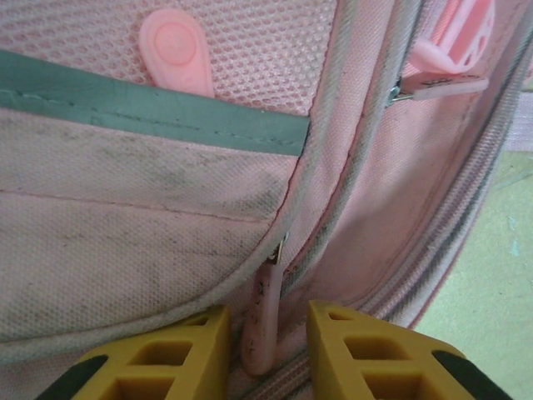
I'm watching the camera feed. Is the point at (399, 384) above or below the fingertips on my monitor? below
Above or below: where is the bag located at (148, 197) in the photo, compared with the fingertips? above
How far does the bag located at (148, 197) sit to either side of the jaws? 2.7 cm to the left
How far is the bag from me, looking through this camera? about 7.5 cm
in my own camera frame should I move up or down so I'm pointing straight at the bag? up
